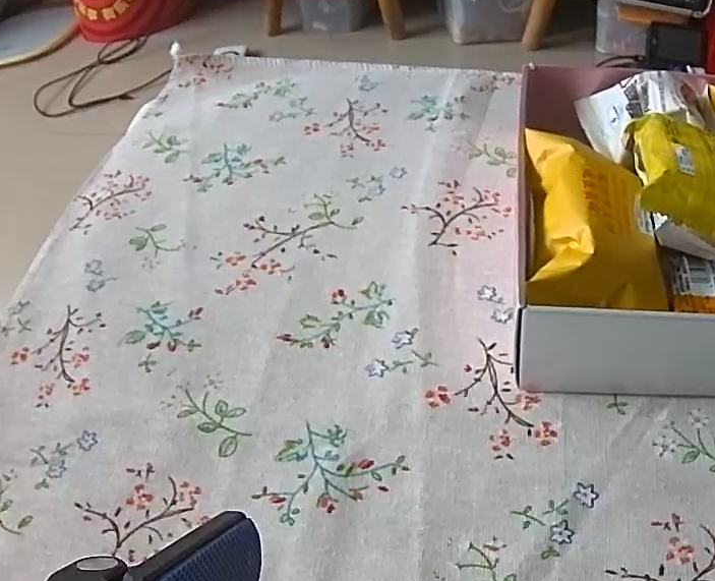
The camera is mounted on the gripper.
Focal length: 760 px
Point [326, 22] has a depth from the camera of 49in.
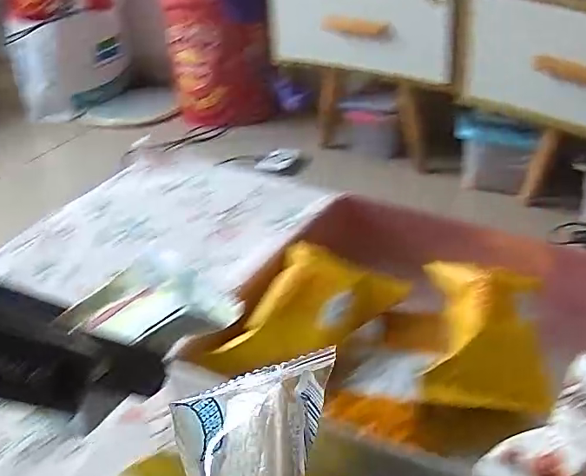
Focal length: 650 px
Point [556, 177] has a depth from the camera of 45in.
